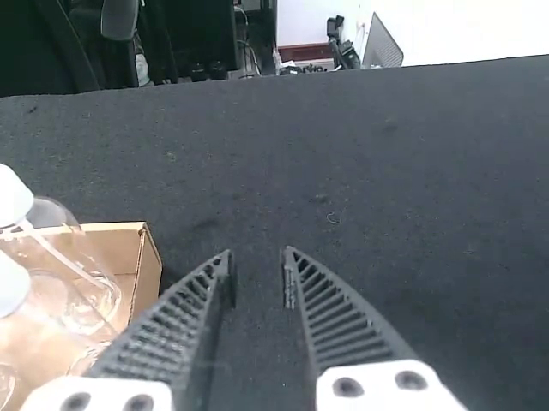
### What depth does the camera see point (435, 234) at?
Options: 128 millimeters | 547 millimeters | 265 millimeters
265 millimeters

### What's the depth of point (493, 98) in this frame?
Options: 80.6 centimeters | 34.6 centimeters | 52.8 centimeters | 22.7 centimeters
34.6 centimeters

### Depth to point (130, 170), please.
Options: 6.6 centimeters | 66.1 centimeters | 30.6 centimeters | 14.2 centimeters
30.6 centimeters

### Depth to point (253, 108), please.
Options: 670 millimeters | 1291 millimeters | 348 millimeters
348 millimeters

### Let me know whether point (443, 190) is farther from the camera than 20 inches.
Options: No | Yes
No

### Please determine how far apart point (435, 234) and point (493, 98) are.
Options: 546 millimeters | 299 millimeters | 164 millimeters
164 millimeters

